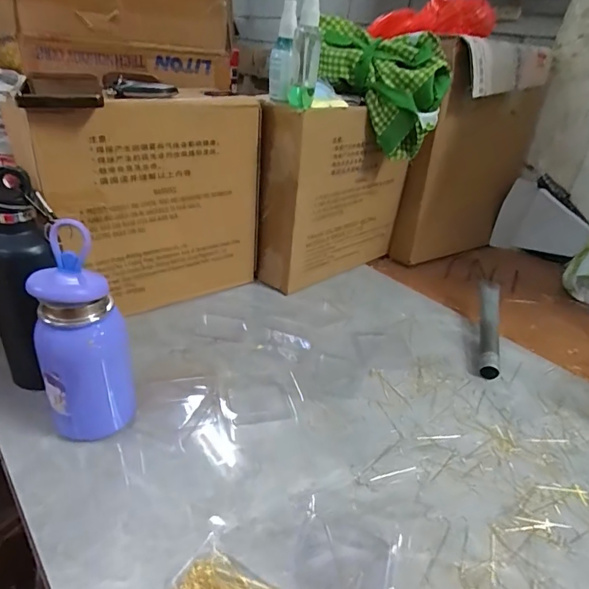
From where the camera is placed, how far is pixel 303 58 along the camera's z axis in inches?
23.13

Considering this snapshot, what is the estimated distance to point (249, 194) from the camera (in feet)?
2.18

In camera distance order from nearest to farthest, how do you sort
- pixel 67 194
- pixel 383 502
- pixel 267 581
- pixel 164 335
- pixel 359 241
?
pixel 267 581 < pixel 383 502 < pixel 67 194 < pixel 164 335 < pixel 359 241

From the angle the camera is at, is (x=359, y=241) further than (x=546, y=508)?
Yes

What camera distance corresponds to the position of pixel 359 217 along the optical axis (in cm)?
75.7

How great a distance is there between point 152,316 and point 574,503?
54.3cm

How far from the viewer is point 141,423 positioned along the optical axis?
17.93 inches

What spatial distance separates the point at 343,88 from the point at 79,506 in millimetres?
650

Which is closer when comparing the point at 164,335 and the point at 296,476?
the point at 296,476

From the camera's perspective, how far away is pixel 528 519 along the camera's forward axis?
39.8 cm

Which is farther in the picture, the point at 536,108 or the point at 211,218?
the point at 536,108

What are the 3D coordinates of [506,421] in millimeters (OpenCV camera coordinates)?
(241, 145, 506)

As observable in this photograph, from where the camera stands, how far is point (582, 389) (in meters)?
0.57

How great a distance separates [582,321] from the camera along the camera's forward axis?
741 mm

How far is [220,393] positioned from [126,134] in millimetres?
320

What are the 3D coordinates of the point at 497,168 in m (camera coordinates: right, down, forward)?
(0.425, -0.264, 0.931)

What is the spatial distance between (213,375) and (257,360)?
0.06m

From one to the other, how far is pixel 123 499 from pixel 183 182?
0.39m

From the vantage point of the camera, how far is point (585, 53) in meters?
0.84

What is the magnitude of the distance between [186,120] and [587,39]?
2.538 feet

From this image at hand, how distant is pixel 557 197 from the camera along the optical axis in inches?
36.06

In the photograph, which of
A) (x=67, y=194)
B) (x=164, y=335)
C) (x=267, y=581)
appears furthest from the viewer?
(x=164, y=335)

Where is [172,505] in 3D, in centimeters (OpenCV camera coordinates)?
(-10.4, 18.0, 37.8)
